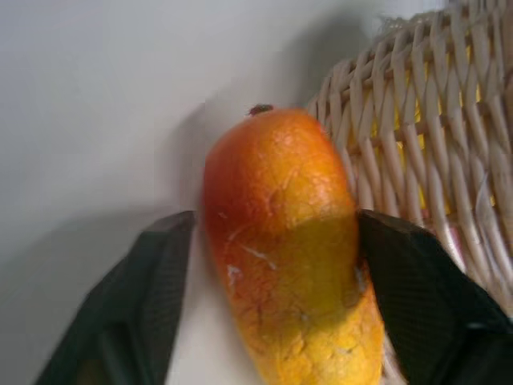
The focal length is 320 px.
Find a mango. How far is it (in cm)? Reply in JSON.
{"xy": [280, 241], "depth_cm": 8.4}
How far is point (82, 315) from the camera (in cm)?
6.1
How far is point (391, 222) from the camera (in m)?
0.081
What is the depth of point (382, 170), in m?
0.116
